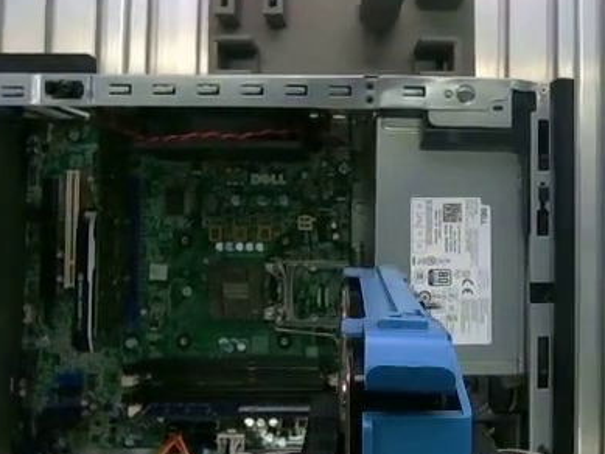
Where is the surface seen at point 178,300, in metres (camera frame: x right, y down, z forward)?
(-0.091, 0.054, 0.474)

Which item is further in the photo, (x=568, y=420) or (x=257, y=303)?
(x=257, y=303)

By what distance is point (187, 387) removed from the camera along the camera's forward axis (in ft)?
1.529

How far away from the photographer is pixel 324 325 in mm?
463

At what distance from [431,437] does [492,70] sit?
1.354 ft

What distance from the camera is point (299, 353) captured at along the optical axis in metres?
0.469

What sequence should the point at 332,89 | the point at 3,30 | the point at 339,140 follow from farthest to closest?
1. the point at 3,30
2. the point at 339,140
3. the point at 332,89

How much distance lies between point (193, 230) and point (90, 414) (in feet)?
0.506

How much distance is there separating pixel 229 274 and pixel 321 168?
0.104m

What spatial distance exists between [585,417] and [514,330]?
21.9 cm

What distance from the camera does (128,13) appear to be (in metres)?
0.489

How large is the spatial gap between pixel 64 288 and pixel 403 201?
0.919 ft

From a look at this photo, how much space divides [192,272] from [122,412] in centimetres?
11.5

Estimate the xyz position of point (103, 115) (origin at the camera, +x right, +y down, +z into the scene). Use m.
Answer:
(-0.109, -0.062, 0.346)

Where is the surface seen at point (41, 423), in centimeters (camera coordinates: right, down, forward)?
(-18.8, 14.2, 47.3)

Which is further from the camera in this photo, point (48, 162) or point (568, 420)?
point (48, 162)

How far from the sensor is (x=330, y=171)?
46.5cm

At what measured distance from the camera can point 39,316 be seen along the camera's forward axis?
0.479 metres

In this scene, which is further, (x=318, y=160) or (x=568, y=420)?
(x=318, y=160)

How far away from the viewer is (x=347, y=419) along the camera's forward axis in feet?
0.424

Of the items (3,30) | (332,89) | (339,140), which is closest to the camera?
(332,89)

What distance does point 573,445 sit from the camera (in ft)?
1.017

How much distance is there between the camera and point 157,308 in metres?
0.475
